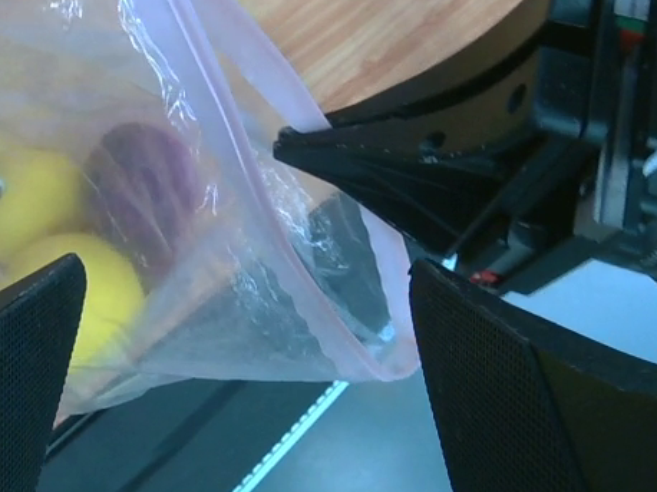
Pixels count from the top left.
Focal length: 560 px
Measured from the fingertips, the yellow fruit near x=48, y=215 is 23 centimetres away.
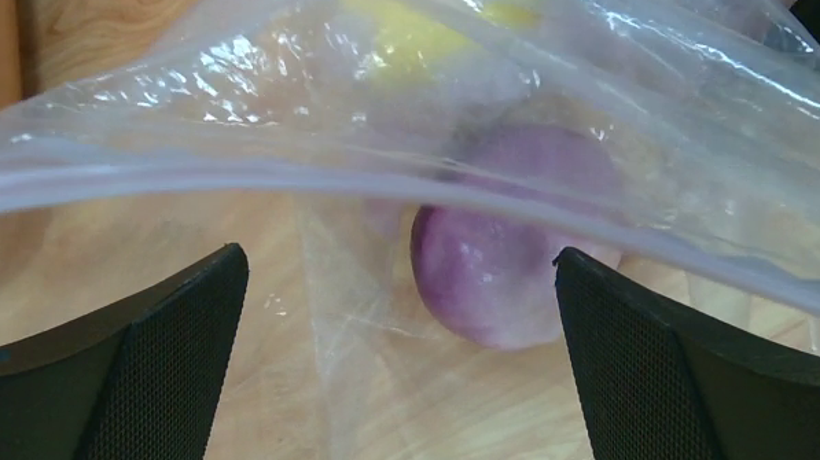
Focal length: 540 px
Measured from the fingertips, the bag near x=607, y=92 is 11 centimetres away.
